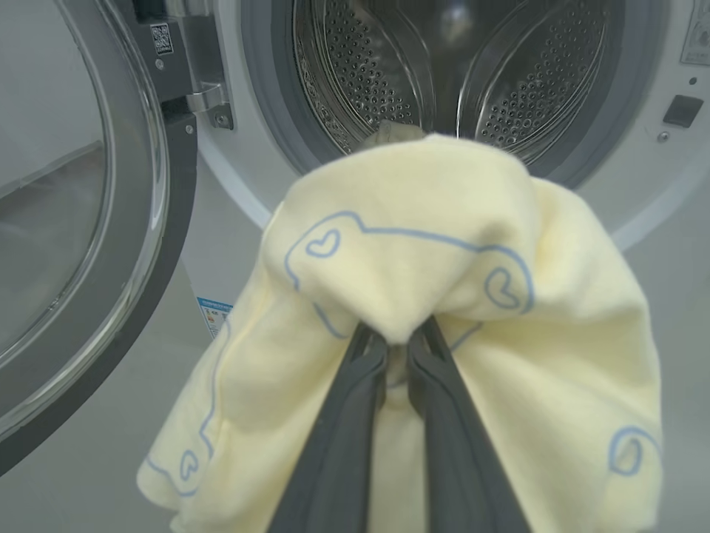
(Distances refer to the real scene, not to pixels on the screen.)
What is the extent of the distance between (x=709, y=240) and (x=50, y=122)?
1.682ft

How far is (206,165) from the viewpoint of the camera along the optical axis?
38.3 cm

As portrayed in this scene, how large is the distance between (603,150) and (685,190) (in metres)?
0.07

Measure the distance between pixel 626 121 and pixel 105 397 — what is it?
726mm

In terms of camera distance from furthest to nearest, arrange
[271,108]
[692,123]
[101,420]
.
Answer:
[101,420]
[271,108]
[692,123]

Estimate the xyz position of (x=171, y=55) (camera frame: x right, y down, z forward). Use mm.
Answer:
(-141, -163, 288)

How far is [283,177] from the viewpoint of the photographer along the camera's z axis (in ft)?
1.27

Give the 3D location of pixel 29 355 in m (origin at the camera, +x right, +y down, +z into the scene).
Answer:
(-0.202, 0.055, 0.242)

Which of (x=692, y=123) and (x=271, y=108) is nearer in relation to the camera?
(x=692, y=123)

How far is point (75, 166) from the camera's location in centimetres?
26.4

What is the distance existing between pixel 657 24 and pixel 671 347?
671mm

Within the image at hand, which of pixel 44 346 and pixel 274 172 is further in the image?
pixel 274 172

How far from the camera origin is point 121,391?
577mm

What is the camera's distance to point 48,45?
0.743ft

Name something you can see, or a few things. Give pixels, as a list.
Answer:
- garment (435, 245)

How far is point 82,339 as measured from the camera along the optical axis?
0.791 ft

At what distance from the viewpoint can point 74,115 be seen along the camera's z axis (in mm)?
251

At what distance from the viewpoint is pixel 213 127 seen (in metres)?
0.37
